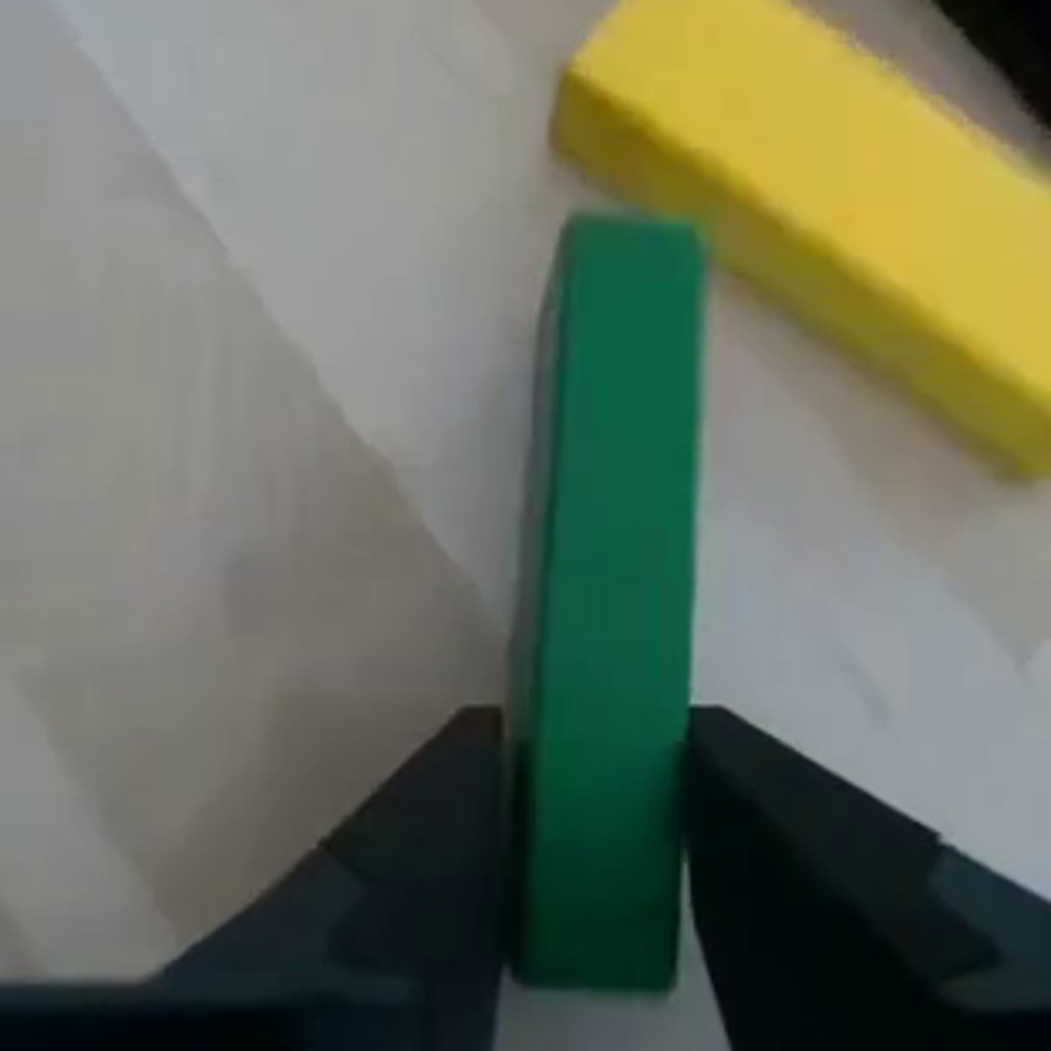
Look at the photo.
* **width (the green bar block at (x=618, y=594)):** 16 mm
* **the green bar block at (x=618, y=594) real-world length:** 78 mm
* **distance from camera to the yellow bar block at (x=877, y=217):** 122 mm
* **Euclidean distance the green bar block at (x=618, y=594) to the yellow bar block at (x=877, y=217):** 55 mm
